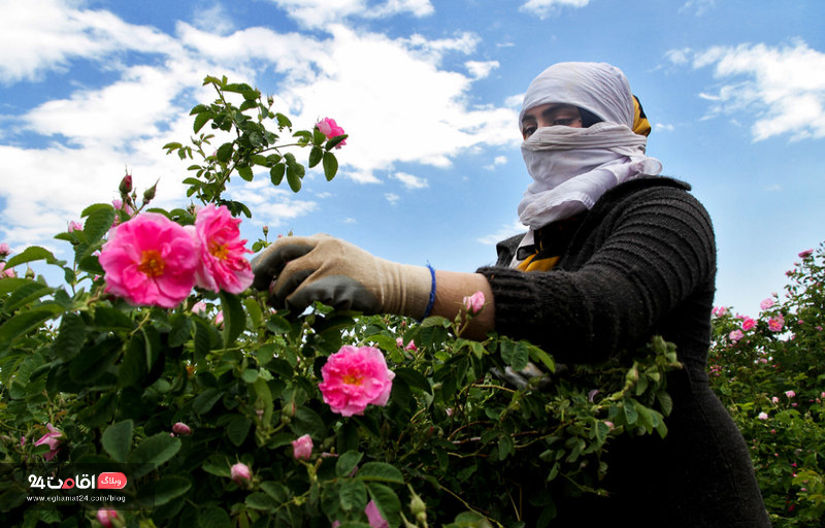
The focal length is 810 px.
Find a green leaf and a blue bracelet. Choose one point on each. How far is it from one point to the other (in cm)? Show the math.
Green leaf: pixel (232, 318), depth ~ 75.1 cm
Blue bracelet: pixel (431, 294), depth ~ 95.2 cm
Offset across the image ~ 18.9 cm
Depth offset = 95.2 - 75.1 = 20.1 cm
Straight-line distance = sqrt(offset across the image**2 + depth offset**2) = sqrt(18.9**2 + 20.1**2) = 27.6 cm
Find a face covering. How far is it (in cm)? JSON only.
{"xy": [580, 150], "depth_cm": 131.9}
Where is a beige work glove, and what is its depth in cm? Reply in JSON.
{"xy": [338, 277], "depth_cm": 88.3}
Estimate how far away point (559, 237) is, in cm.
128.1
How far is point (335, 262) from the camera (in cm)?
89.7
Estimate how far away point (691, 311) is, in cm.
111.7
